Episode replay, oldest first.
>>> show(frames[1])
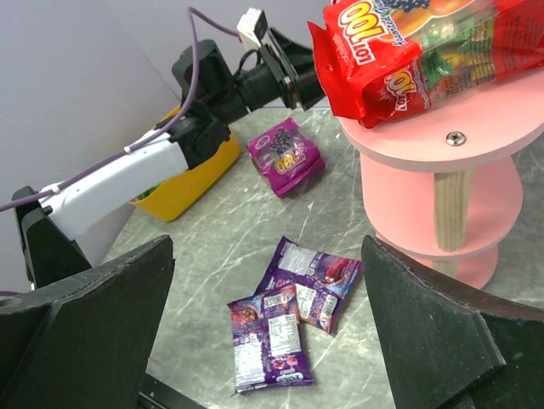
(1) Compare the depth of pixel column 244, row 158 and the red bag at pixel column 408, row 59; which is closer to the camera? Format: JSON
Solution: {"estimate": "red bag at pixel column 408, row 59"}
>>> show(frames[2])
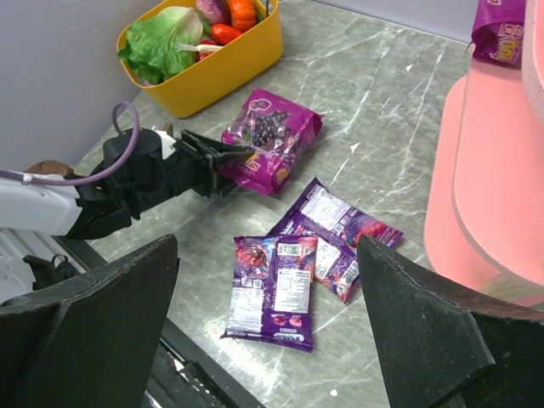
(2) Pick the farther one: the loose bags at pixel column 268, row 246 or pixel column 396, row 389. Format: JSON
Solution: {"estimate": "loose bags at pixel column 268, row 246"}
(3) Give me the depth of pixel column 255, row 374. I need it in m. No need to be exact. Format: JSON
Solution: {"estimate_m": 0.48}
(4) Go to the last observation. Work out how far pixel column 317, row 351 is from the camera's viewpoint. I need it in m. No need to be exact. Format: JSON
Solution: {"estimate_m": 0.48}
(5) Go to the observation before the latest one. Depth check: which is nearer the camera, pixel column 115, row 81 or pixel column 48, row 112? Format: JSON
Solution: {"estimate": "pixel column 48, row 112"}
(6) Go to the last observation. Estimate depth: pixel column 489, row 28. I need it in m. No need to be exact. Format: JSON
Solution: {"estimate_m": 0.33}
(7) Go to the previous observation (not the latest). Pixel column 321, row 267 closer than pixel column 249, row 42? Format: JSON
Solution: {"estimate": false}
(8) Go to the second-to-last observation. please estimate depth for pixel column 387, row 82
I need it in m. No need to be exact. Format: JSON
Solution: {"estimate_m": 0.25}
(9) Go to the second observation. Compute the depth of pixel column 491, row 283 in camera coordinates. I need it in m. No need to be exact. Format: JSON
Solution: {"estimate_m": 0.38}
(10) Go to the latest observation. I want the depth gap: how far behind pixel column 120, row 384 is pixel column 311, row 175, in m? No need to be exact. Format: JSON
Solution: {"estimate_m": 0.49}
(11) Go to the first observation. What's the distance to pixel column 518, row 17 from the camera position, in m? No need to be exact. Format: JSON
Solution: {"estimate_m": 0.22}
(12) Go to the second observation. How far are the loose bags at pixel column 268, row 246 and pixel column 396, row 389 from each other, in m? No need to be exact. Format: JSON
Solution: {"estimate_m": 0.42}
